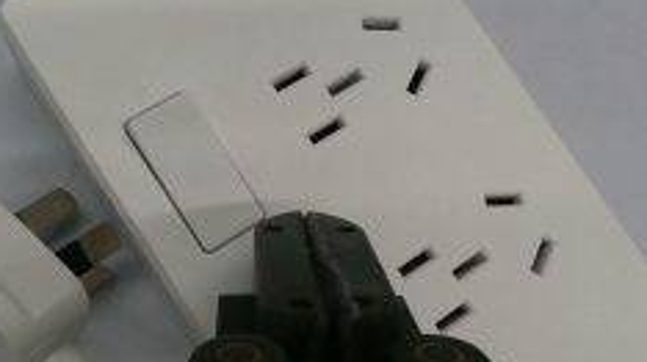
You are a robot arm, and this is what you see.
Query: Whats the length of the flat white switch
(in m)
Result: 0.030 m
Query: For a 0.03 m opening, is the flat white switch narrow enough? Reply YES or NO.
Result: YES
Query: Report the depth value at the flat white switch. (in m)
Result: 0.114 m
